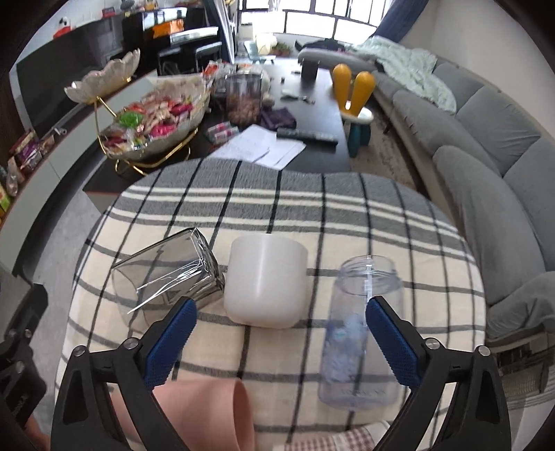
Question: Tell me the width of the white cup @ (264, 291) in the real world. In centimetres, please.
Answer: Approx. 6.2 centimetres

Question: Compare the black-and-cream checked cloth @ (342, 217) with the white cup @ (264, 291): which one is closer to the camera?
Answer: The white cup

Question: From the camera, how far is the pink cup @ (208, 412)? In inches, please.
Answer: Approx. 3.6 inches

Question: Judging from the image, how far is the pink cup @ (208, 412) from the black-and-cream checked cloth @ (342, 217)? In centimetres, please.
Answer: Approx. 23.8 centimetres

